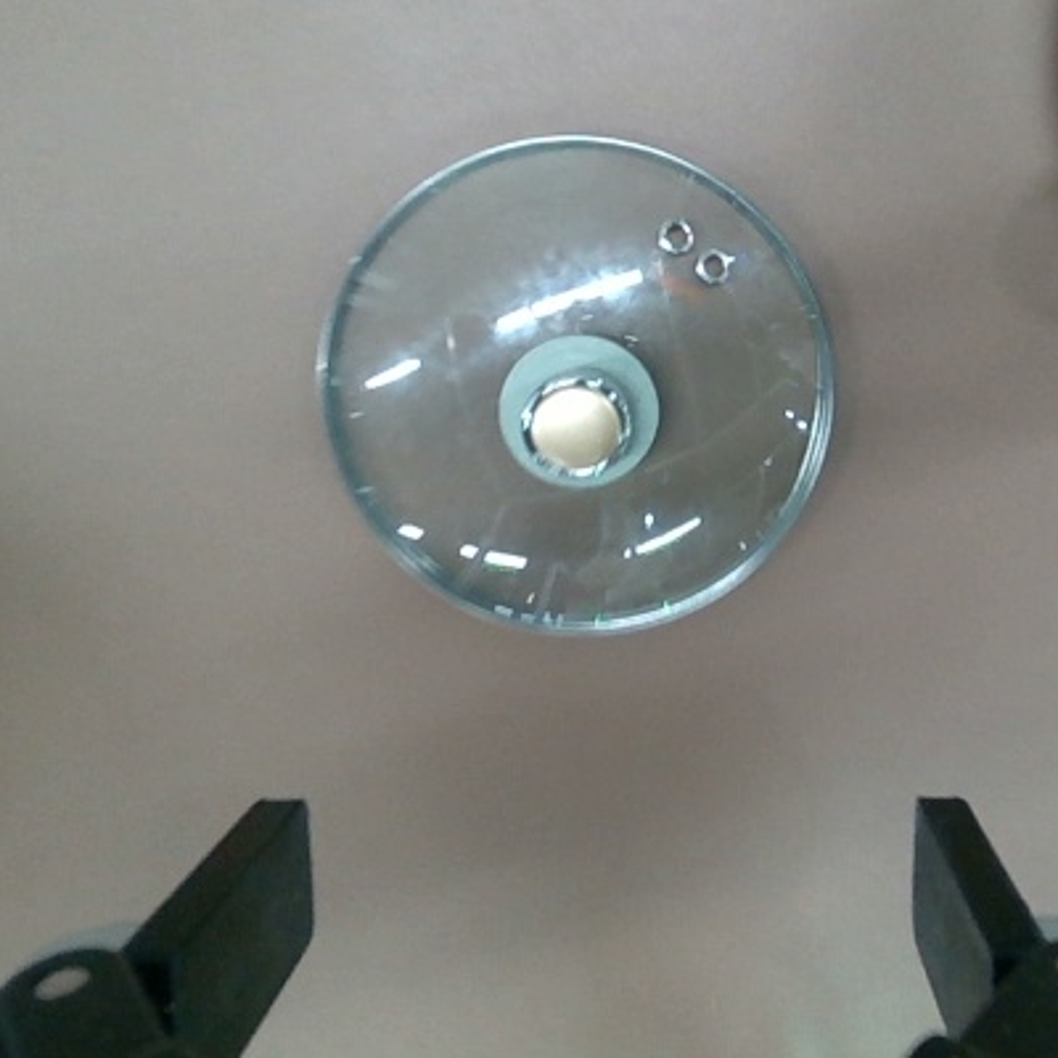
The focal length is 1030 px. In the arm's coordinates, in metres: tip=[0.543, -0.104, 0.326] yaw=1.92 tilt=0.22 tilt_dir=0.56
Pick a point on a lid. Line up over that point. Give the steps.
Lid: at (575, 355)
Going straight down, the gripper lands at: (622, 368)
Gap right in the picture ≈ -0.021 m
Gap up in the picture ≈ 0.006 m
Picture right, in the arm's axes = (cos(yaw), sin(yaw)) = (cos(1.92), sin(1.92)) = (-0.342, 0.940)
Picture up, in the arm's axes = (-sin(yaw), cos(yaw)) = (-0.940, -0.342)
Move = gap right × picture right + gap up × picture up = -0.021 × (-0.342, 0.940) + 0.006 × (-0.940, -0.342) = (0.002, -0.022) m
Target = tip + move = (0.543, -0.104) + (0.002, -0.022) = (0.545, -0.126) m
Length of the move = √(0.002² + (-0.022)²) = 0.022 m
Lined up already (within 0.02 m)? 0.022 ≥ 0.02, so no
